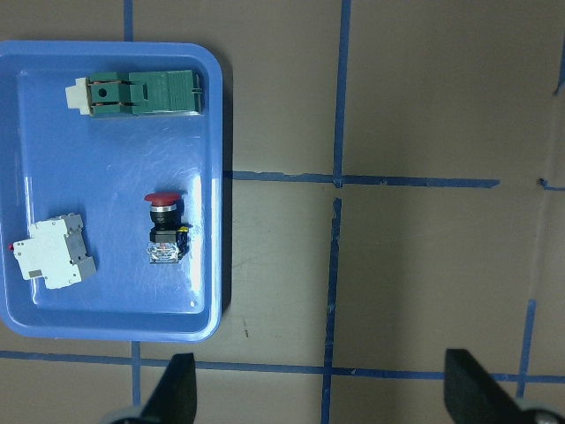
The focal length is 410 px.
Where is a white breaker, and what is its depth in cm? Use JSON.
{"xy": [51, 255], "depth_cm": 46.0}
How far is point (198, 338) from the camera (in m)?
0.477
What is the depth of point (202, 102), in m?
0.457
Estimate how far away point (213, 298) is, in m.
0.475
